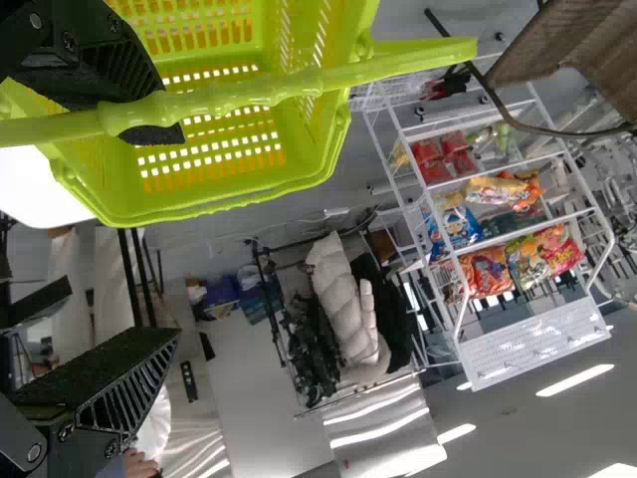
Is the distance from the camera to pixel (438,117) smaller than the distance from the camera to pixel (272,378)?
Answer: yes
Please determine how far apart pixel (274,203) and pixel (302,439) are. Reply in plain English.
Answer: I'd say 3.09 meters.
Looking at this photo, what's the depth of pixel (567,383)? Reply in plain English.
Answer: Close to 5.52 meters.
In this image, is pixel (381,236) over 6 meters away from the camera?
Answer: no
how far is pixel (438,117) from pixel (590,129) in real life
Reply in plain English.
Answer: It's about 1.88 meters.
